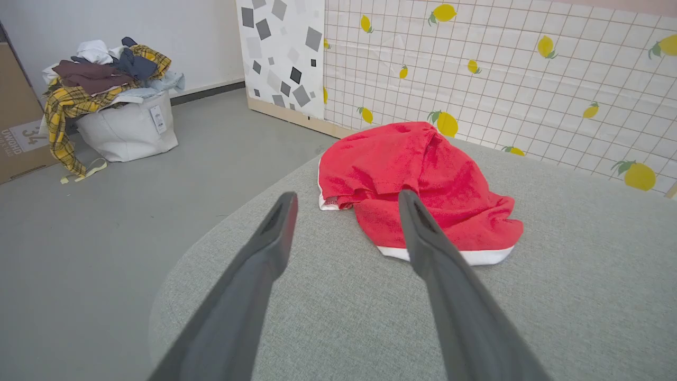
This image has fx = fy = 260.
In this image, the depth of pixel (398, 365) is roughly eighteen centimetres.
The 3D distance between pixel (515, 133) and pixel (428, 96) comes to thirty-two centimetres.
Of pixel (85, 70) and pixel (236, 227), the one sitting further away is pixel (85, 70).
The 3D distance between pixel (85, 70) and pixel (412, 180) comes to one hundred seventeen centimetres.
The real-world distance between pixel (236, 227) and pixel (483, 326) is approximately twenty-nine centimetres.
